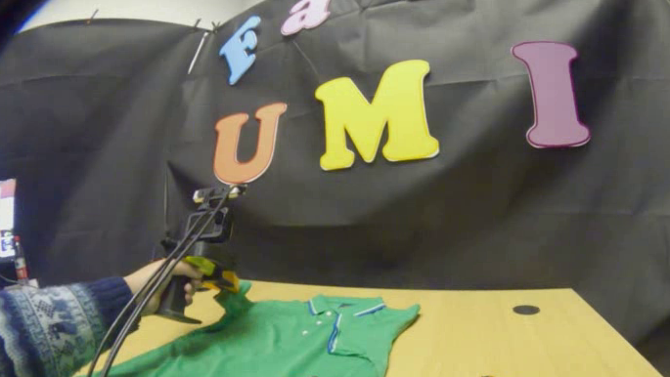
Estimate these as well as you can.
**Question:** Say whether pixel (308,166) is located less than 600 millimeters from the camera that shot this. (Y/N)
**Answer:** N

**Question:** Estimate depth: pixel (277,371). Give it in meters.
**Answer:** Roughly 0.36 meters.

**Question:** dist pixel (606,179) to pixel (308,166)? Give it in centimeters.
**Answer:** Roughly 78 centimeters.

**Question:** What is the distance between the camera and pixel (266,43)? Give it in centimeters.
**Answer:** Approximately 111 centimeters.

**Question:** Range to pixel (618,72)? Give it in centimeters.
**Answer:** Estimated at 46 centimeters.

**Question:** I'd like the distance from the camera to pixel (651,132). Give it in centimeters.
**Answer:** Approximately 41 centimeters.

